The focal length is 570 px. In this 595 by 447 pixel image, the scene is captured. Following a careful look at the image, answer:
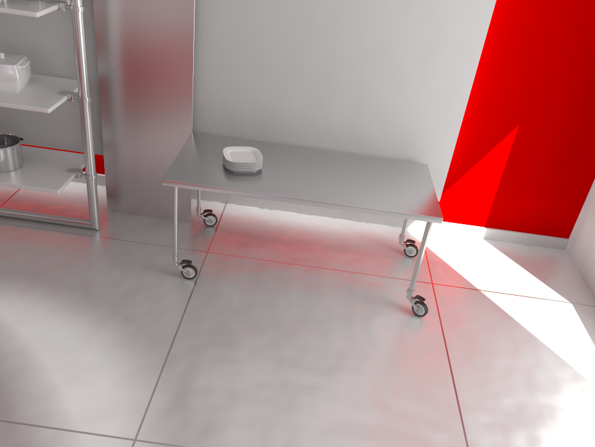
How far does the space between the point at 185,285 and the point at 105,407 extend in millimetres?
981

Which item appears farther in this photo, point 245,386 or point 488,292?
point 488,292

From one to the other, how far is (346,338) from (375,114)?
142cm

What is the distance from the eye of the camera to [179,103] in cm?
359

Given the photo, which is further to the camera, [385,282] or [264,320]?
[385,282]

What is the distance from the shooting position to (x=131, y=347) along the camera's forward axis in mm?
2917

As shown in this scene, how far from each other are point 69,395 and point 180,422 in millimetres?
541

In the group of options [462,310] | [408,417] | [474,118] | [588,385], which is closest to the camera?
[408,417]

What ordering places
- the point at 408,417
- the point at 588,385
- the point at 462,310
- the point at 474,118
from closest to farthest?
the point at 408,417
the point at 588,385
the point at 462,310
the point at 474,118

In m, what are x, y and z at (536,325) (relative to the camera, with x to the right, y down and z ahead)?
(1.47, 0.63, 3.47)

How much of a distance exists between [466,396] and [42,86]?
300cm

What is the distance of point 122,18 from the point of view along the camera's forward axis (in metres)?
3.35

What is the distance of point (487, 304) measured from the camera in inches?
142

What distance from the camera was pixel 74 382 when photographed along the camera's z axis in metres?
2.68

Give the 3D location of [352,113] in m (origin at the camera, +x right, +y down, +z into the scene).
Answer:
(0.35, -0.70, 3.61)

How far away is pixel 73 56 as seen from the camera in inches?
140

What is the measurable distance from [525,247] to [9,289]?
3536mm

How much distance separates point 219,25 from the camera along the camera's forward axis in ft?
11.1

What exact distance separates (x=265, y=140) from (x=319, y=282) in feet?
3.27

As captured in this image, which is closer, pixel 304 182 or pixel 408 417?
pixel 408 417

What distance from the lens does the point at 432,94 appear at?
351 centimetres

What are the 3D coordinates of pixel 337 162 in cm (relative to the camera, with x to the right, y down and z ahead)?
(25, -38, 355)

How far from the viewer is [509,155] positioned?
3.99 m
